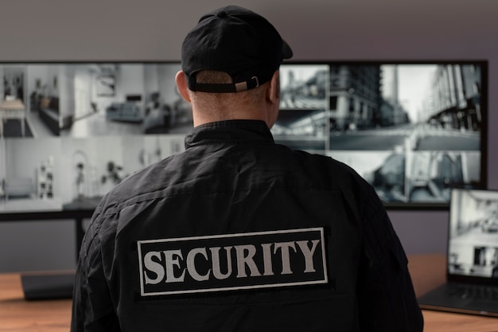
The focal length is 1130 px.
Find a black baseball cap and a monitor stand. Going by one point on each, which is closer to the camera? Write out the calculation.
Black baseball cap: pixel (233, 49), depth ≈ 188.5 cm
Monitor stand: pixel (48, 286), depth ≈ 275.5 cm
Comparison: 188.5 < 275.5
Answer: black baseball cap
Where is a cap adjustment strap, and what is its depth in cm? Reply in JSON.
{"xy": [223, 86], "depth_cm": 189.0}
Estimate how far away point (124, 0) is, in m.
3.091
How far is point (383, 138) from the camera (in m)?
3.009
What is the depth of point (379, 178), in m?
3.018
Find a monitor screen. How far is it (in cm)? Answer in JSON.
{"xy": [391, 123], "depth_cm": 300.9}
